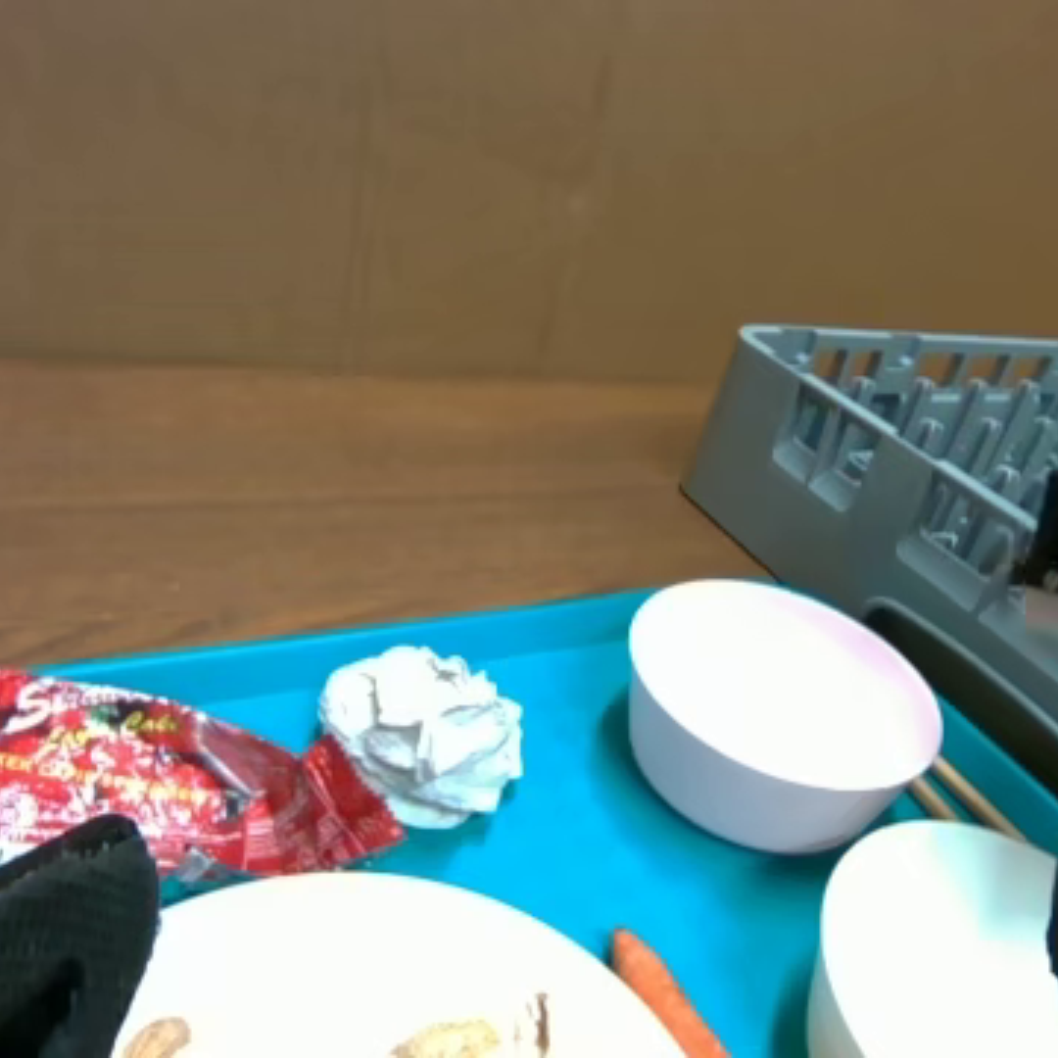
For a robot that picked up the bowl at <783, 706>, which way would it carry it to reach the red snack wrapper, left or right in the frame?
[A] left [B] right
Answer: [A]
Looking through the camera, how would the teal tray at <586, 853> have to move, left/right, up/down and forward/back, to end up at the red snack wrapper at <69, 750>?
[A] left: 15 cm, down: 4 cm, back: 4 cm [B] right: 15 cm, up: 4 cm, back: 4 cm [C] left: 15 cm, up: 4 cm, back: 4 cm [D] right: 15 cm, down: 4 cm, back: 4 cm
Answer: [C]
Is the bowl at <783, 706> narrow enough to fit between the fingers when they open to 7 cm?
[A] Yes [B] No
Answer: [B]
